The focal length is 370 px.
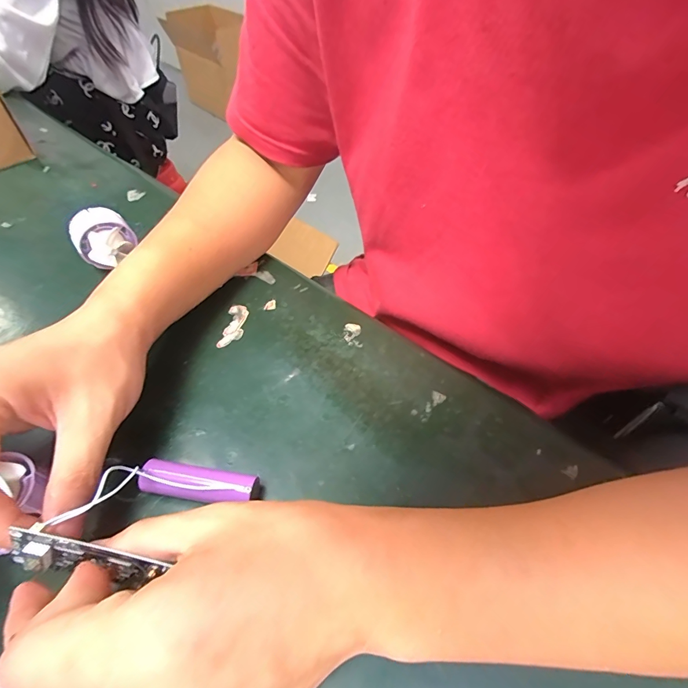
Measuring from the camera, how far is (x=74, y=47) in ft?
2.389

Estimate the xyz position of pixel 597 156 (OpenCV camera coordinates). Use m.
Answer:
(0.127, -0.094, 0.184)

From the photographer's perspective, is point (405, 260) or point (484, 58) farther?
point (405, 260)

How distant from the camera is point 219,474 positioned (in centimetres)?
21.1

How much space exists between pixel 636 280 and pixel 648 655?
0.168 meters

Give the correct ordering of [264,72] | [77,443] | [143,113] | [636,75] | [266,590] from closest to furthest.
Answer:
[266,590]
[636,75]
[77,443]
[264,72]
[143,113]

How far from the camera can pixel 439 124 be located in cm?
23.0

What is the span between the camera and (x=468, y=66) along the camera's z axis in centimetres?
20.1

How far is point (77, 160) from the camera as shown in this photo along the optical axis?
1.520 ft

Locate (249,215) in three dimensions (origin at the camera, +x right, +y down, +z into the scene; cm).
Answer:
(-8.1, -11.1, 31.7)

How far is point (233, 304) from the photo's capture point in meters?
0.313

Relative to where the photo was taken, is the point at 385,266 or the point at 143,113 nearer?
the point at 385,266

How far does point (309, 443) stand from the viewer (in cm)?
23.8

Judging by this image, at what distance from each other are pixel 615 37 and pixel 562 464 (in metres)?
0.220

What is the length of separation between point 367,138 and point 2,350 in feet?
0.851

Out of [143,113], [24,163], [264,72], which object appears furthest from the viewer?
[143,113]

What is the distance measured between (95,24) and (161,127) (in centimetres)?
25.7

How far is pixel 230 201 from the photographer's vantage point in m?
0.309

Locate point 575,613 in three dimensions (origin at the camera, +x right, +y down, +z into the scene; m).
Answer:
(0.089, 0.104, 0.142)

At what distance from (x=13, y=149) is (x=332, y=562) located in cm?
58.1

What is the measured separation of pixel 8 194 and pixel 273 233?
32.3 centimetres

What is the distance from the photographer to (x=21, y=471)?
0.199 metres

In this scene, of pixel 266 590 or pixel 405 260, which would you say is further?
pixel 405 260
